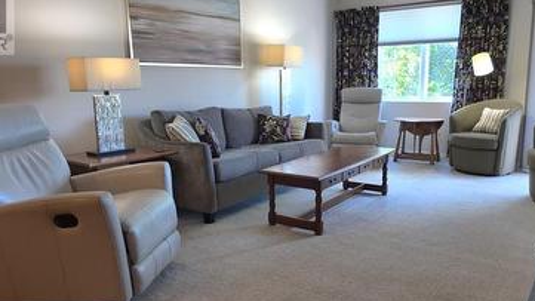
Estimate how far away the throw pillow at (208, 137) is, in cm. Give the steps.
Edges: (194, 117), (220, 155)
Actual span ≈ 39.8 cm
Apparent span = √((220 − 194)² + (155 − 117)²) = 46 px
Focal length ≈ 430 px
Depth = focal length × actual span ÷ apparent span = 430 × 39.8 ÷ 46 = 372.0 cm
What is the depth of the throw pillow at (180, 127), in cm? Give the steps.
Edges: (165, 123), (200, 142)
Actual span ≈ 31.8 cm
Apparent span = √((200 − 165)² + (142 − 123)²) = 40 px
Depth = focal length × actual span ÷ apparent span = 430 × 31.8 ÷ 40 = 341.9 cm
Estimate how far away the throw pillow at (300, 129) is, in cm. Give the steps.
Edges: (299, 115), (299, 140)
Actual span ≈ 26.6 cm
Apparent span = 140 − 115 = 25 px
Depth = focal length × actual span ÷ apparent span = 430 × 26.6 ÷ 25 = 457.5 cm
